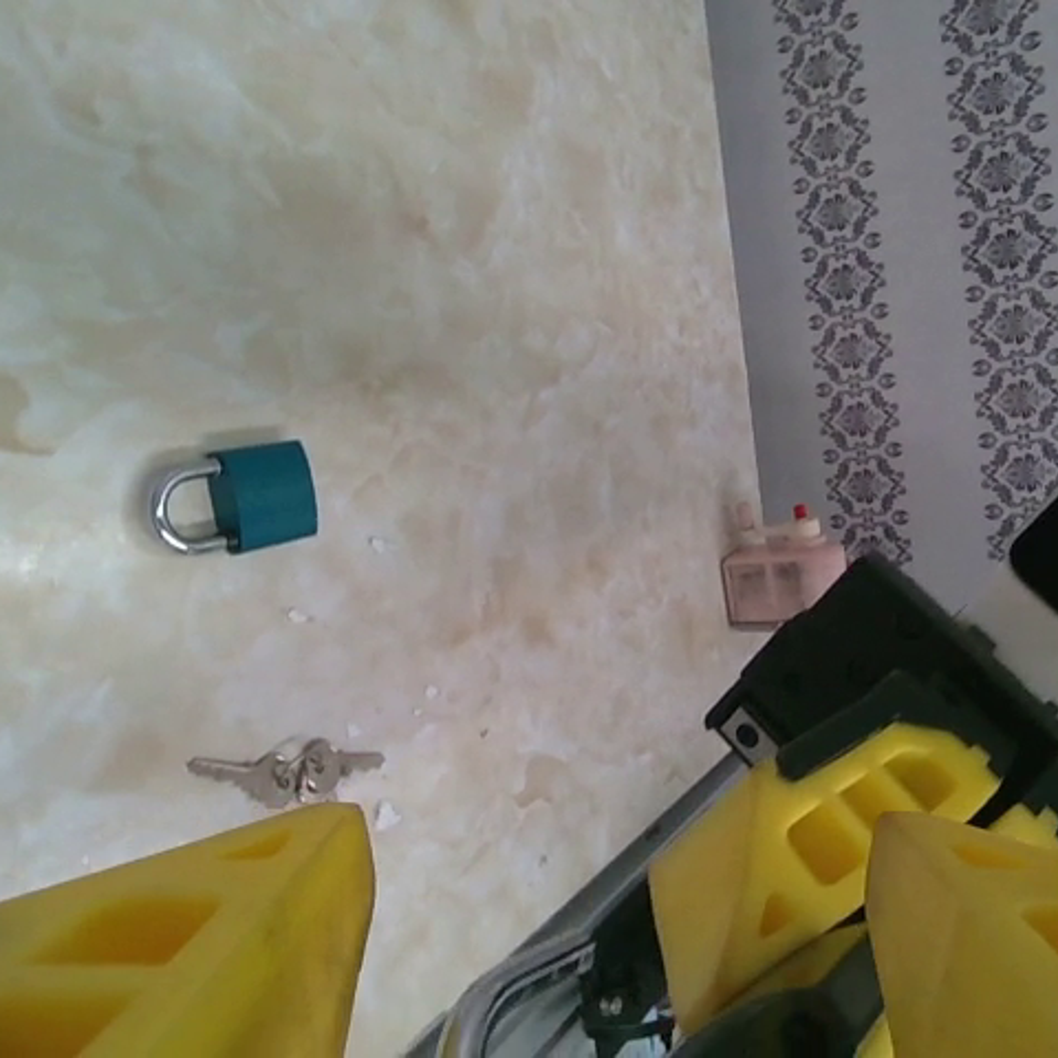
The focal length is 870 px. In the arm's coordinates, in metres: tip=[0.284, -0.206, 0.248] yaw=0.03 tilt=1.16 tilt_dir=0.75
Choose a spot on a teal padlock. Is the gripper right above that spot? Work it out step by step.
Teal padlock: at (230, 497)
Going straight down, the gripper lands: left of the image
Error right in the image ≈ 0.101 m
Error up in the image ≈ 0.085 m
Image right, in the arm's axes = (cos(yaw), sin(yaw)) = (cos(0.03), sin(0.03)) = (1.000, 0.030)
Image up, in the arm's axes = (-sin(yaw), cos(yaw)) = (-0.030, 1.000)
Move = error right × image right + error up × image up = 0.101 × (1.000, 0.030) + 0.085 × (-0.030, 1.000) = (0.098, 0.088) m
Goal = tip + move = (0.284, -0.206) + (0.098, 0.088) = (0.382, -0.118) m
Distance to move = √(0.098² + 0.088²) = 0.132 m
Lined up (within 0.02 m)? 0.132 ≥ 0.02, so no
